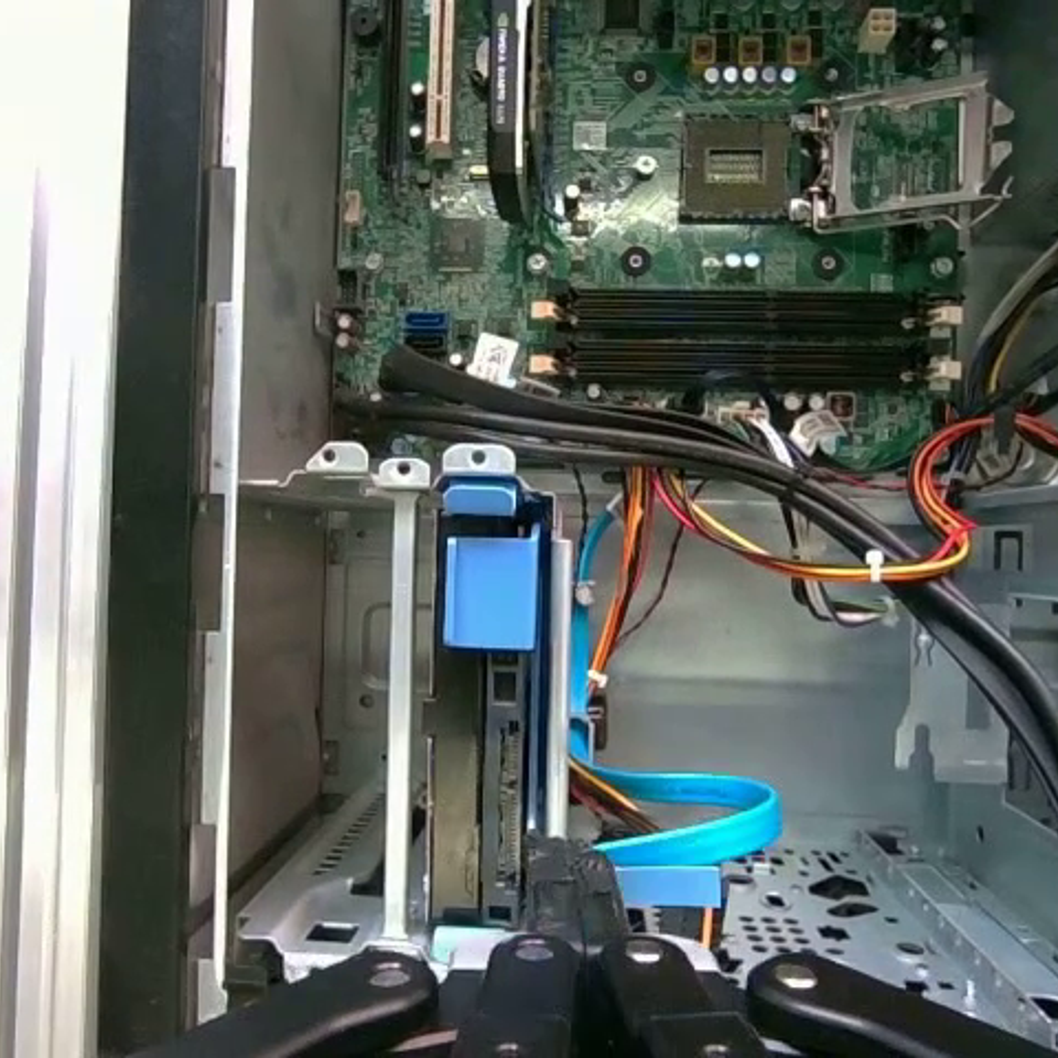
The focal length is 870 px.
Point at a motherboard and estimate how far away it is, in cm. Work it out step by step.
Location: (686, 203)
Edges: (340, 210), (961, 236)
Size in pixels = √((961 - 340)² + (236 - 210)²) = 622 px
True size ≈ 24.8 cm
Depth = focal length · true size / size in pixels = 870 · 24.8 / 622 = 34.7 cm
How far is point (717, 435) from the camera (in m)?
0.290
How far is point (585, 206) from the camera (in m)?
0.350
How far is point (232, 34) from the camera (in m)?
0.205
